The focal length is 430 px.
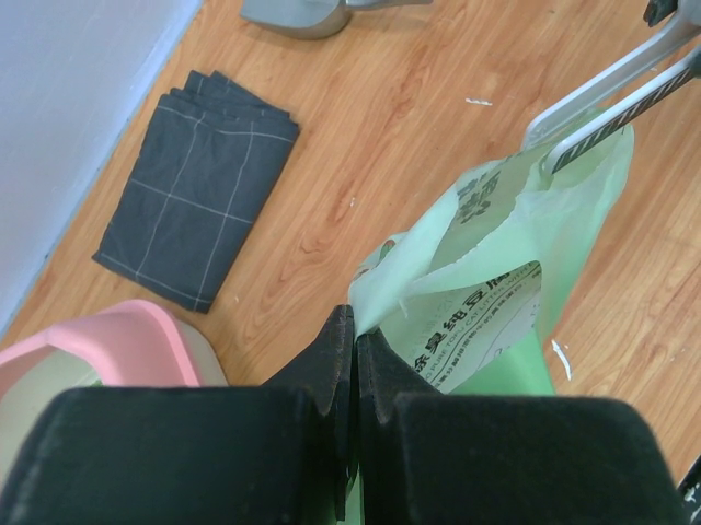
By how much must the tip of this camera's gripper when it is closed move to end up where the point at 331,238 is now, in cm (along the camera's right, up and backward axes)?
(-2.6, 4.7, -29.2)

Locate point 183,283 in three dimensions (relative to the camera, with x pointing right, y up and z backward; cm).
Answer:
(-19.1, -1.9, -47.0)

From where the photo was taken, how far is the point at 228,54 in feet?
1.754

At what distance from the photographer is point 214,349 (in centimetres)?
46.7

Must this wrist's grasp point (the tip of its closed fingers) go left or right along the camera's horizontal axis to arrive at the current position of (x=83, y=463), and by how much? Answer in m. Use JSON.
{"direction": "left", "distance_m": 0.019}

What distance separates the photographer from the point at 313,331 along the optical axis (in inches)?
16.95

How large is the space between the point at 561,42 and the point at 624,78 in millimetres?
302

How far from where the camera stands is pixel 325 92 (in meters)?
0.474

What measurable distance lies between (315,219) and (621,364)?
0.306 meters

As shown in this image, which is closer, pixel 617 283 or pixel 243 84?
pixel 617 283

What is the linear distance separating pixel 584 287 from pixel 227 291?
1.162 ft

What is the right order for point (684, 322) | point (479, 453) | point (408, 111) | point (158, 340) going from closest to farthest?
point (479, 453) → point (684, 322) → point (158, 340) → point (408, 111)

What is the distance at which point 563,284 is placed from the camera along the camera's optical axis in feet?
0.449

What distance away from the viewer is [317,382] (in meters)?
0.084

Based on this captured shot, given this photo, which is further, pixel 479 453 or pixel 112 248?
pixel 112 248

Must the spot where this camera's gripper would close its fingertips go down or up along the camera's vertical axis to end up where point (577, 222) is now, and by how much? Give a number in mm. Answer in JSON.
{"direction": "up", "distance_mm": 32}

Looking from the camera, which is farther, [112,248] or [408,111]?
[112,248]

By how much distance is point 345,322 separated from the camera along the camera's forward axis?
0.127m

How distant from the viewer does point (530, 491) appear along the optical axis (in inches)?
1.18

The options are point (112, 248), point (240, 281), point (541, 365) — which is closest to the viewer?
point (541, 365)

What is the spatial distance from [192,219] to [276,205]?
0.318 ft

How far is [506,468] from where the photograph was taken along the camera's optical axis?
0.031 meters

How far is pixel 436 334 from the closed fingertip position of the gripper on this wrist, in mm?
30

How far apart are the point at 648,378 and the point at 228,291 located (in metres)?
0.401

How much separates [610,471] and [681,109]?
43.1 cm

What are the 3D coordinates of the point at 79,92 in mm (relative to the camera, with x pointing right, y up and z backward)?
(-349, 219, -531)

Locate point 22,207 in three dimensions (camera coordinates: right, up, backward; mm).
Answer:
(-435, 77, -549)
